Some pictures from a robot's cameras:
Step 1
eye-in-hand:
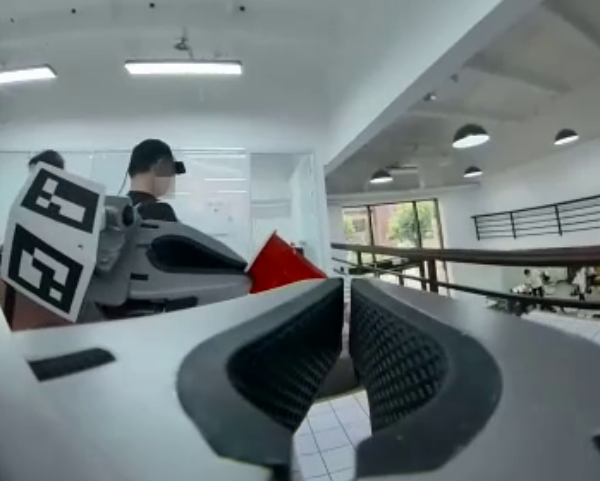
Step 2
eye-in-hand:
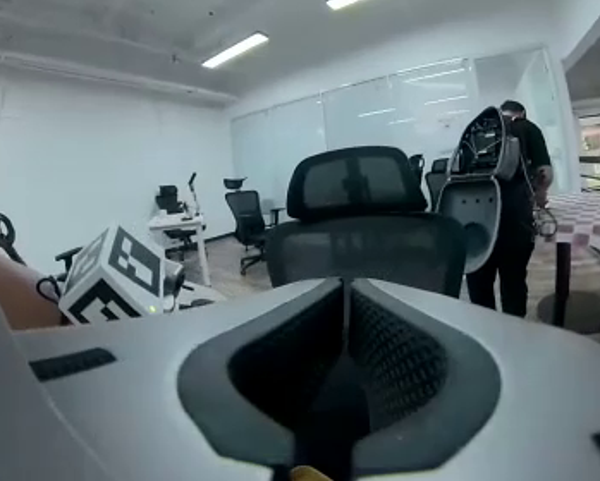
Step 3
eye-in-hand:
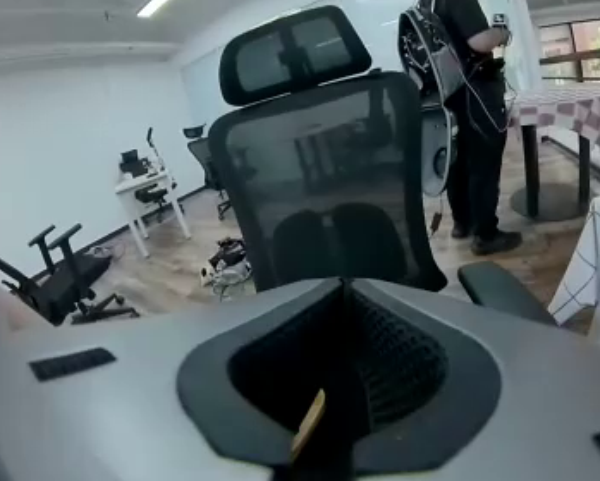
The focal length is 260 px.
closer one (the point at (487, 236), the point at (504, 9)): the point at (487, 236)
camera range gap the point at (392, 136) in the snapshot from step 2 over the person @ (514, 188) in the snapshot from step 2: 2.00 m
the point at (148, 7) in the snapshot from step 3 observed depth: 2.20 m
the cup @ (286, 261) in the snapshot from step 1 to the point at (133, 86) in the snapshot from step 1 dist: 4.15 m
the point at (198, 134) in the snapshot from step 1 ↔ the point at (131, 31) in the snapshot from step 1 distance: 1.56 m
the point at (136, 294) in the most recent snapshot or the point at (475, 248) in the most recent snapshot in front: the point at (475, 248) in the most recent snapshot
